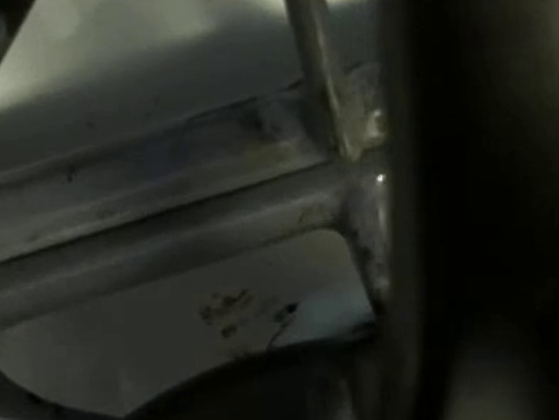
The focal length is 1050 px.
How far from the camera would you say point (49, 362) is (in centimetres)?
29.7

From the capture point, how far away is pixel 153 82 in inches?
9.87

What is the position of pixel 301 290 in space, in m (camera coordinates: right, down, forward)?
(0.006, 0.023, 0.299)

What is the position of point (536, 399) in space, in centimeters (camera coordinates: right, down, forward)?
(2.8, 2.0, 11.2)

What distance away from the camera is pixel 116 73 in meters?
0.248

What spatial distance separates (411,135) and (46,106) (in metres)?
0.175

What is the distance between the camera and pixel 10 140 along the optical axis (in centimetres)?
25.6

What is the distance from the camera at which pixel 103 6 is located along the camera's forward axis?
238mm

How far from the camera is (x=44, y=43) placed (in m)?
0.241

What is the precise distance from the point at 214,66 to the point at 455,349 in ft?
0.505

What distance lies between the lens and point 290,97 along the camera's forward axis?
24.9 centimetres

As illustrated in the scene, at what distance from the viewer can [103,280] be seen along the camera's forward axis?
26.9 centimetres

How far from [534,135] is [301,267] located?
0.204 metres

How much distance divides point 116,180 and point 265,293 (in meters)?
0.065

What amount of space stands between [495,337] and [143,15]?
0.155m

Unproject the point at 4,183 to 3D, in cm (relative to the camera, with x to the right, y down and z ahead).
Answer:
(-6.8, -0.6, 25.8)

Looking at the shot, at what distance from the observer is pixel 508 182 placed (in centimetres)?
9.3
